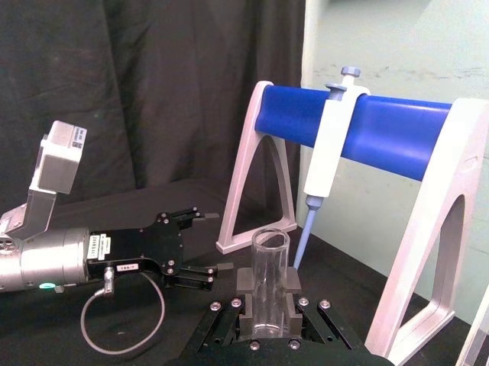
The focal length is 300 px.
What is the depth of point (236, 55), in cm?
75.9
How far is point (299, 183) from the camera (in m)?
0.93
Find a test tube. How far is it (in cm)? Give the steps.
Location: (269, 267)
Opposite edges: (254, 283), (286, 283)
Span in the image = 286 − 254 = 32 px
Actual span ≈ 1.5 cm
Depth = focal length × actual span ÷ span in the image = 300 × 1.5 ÷ 32 = 14.1 cm
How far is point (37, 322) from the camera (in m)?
0.36
